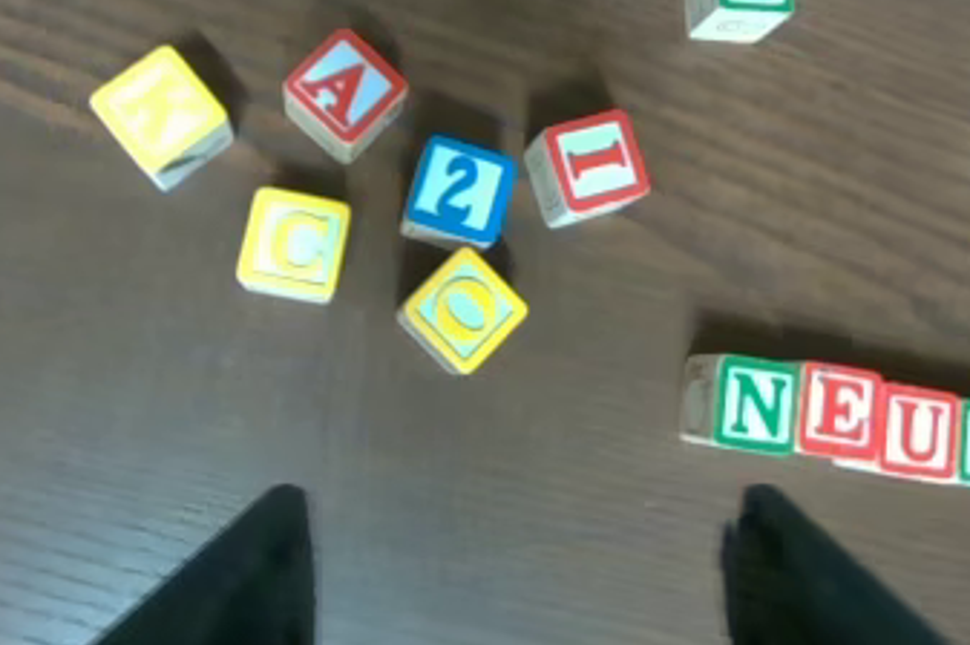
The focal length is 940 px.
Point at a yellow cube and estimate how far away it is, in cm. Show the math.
Location: (292, 254)
Edges: (284, 294), (304, 196)
Span in pixels = sqrt((304 - 284)^2 + (294 - 196)^2) = 100 px
Real span: about 3.1 cm
Distance from the camera = focal length * real span / span in pixels = 940 * 3.1 / 100 = 29.1 cm
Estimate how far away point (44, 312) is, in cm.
29.7
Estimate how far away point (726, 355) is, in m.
0.31
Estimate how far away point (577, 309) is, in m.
0.33
